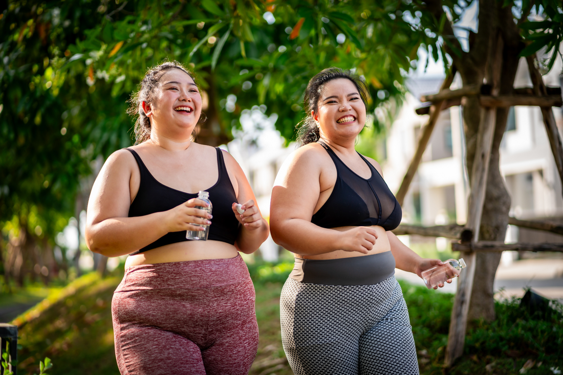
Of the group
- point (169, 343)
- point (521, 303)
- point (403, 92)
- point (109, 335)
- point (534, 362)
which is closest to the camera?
point (169, 343)

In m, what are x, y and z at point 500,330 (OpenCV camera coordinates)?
(1.89, 1.24, 4.10)

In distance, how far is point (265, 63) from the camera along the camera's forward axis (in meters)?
4.85

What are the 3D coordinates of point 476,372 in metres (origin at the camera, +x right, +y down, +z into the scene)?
(1.52, 1.45, 3.70)

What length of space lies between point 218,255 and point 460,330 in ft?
8.46

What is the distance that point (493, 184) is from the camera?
437 cm

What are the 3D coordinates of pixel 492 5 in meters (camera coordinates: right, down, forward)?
(1.85, -1.60, 4.16)

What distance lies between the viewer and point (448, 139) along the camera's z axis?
870 inches

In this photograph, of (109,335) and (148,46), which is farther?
(109,335)

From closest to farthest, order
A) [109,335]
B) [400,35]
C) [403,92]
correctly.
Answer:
[400,35] → [403,92] → [109,335]

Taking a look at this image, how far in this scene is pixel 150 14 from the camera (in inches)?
148

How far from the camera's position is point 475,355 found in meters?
3.87

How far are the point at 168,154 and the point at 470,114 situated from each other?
3336mm

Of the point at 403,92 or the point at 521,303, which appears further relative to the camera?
the point at 403,92

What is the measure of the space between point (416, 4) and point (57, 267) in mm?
27787

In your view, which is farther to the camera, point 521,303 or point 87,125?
point 87,125

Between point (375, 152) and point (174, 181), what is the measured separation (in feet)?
70.8

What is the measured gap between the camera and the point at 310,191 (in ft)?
6.98

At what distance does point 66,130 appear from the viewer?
256 inches

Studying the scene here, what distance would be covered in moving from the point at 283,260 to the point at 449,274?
32.8ft

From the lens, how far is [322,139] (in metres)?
2.45

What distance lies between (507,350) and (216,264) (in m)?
2.97

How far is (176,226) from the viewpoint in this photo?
1791 mm
